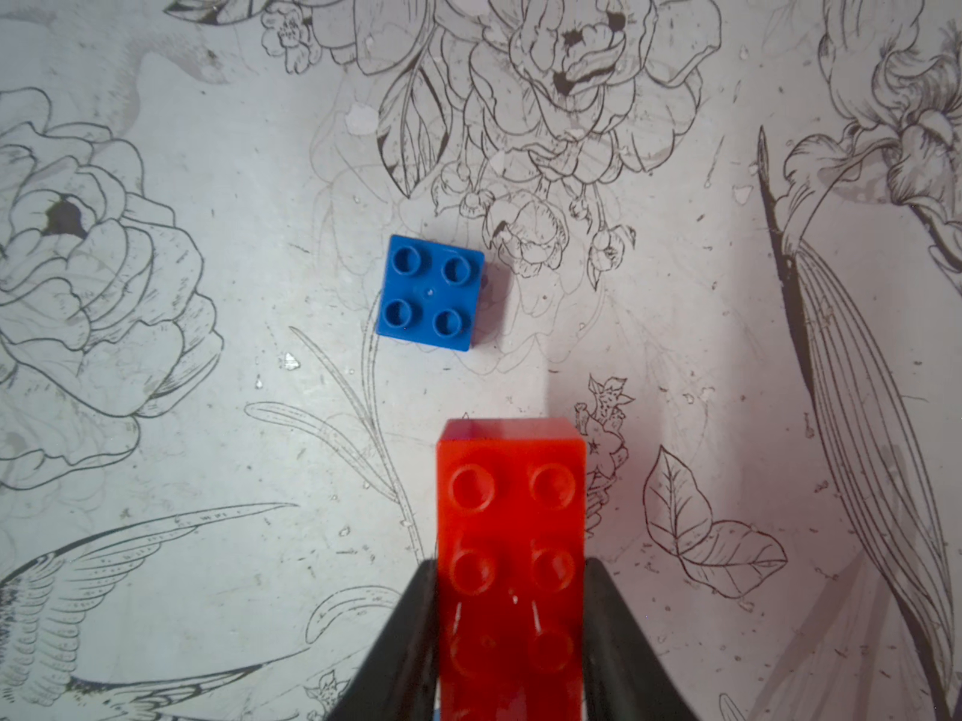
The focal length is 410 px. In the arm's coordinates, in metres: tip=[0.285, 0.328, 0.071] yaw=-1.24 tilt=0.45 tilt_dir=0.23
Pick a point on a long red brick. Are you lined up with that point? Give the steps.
Long red brick: at (510, 498)
Where the gripper would land: (513, 583)
Gap right in the image ≈ 0.000 m
Gap up in the image ≈ 0.023 m
Image right, in the arm's axes = (cos(yaw), sin(yaw)) = (cos(-1.24), sin(-1.24)) = (0.325, -0.946)
Image up, in the arm's axes = (-sin(yaw), cos(yaw)) = (0.946, 0.325)
Move = gap right · image right + gap up · image up = 0.000 · (0.325, -0.946) + 0.023 · (0.946, 0.325) = (0.022, 0.007) m
New position = tip + move = (0.285, 0.328) + (0.022, 0.007) = (0.307, 0.335) m
Length of the move = √(0.022² + 0.007²) = 0.023 m
Lined up (within 0.02 m)? 0.023 ≥ 0.02, so no
